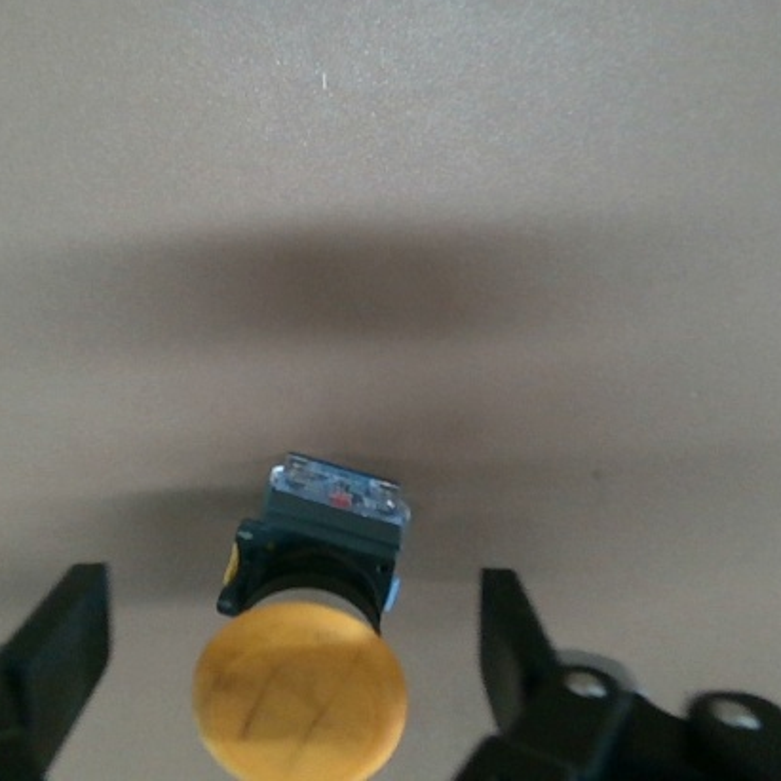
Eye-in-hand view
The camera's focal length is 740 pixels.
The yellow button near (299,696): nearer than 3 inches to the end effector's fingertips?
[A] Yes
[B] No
A
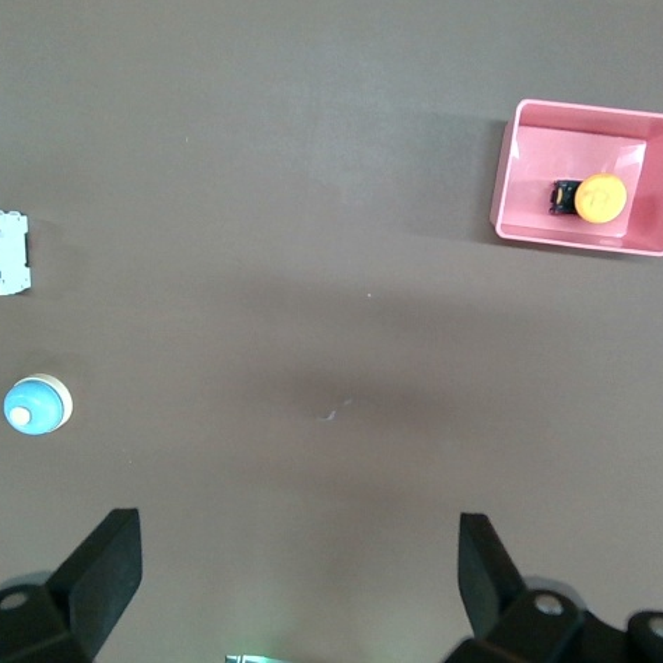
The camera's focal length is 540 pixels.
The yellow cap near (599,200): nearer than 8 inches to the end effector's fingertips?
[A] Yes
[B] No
B
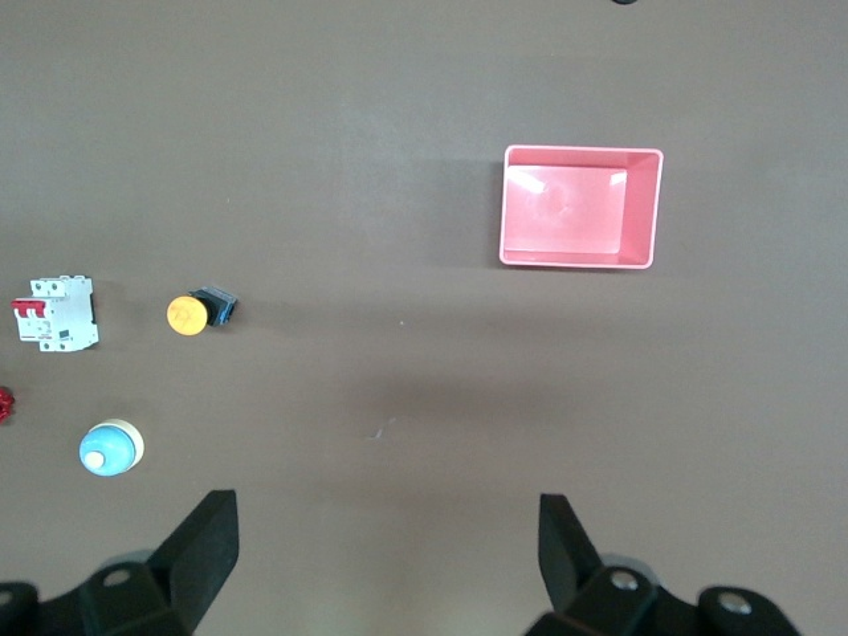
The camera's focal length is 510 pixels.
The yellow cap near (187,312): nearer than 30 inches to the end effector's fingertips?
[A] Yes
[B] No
A
